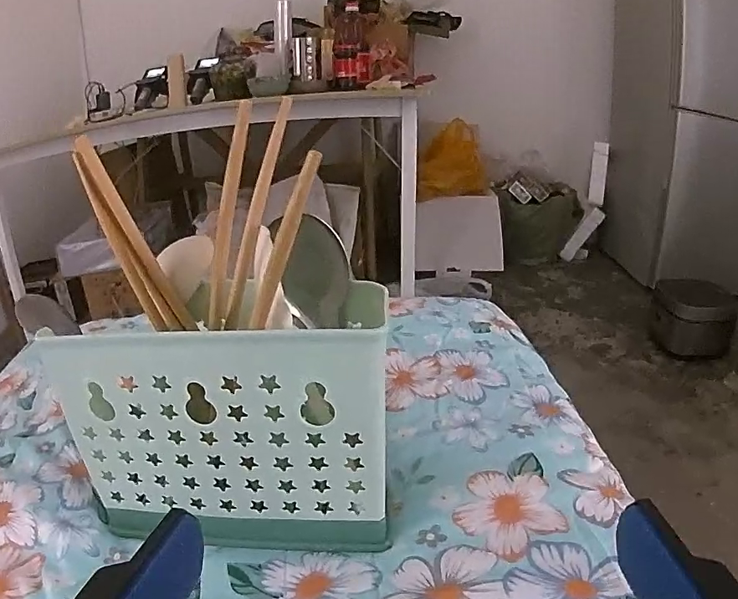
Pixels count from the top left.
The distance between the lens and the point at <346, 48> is 4.4 ft.
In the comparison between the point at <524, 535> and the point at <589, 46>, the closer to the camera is the point at <524, 535>.
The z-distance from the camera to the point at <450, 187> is 6.3 ft.
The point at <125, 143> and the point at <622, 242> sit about 6.8 ft from each other.
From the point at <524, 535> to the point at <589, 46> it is 7.6 ft.
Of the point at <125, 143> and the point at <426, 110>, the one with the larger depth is the point at <426, 110>.
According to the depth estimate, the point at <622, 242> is 6.6 ft from the camera.
